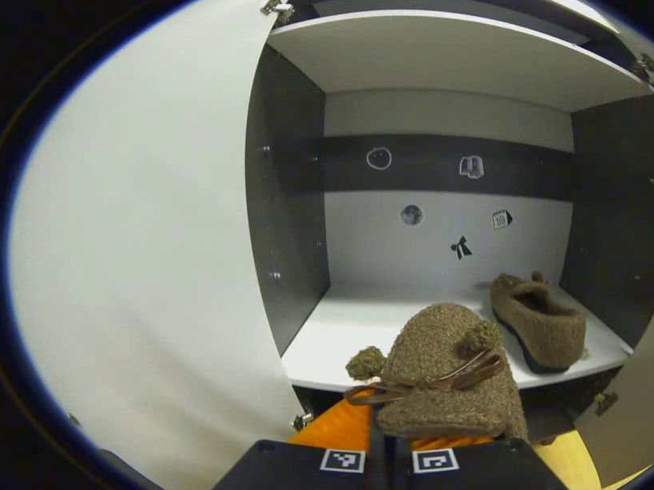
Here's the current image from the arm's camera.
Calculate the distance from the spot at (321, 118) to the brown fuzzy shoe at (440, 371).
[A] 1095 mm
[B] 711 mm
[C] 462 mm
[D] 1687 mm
C
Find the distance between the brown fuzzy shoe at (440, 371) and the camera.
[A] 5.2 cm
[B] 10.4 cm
B
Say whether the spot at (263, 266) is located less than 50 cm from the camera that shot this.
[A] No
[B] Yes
B
